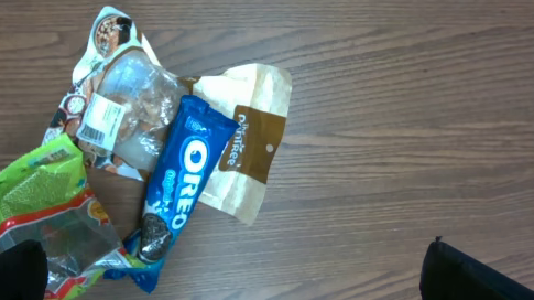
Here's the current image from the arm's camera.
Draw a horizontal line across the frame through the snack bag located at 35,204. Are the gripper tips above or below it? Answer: below
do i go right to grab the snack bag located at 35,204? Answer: no
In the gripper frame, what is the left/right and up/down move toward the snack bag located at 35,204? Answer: 16.9 cm to the left, 11.8 cm down
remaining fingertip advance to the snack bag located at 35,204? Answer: ~18.1 cm
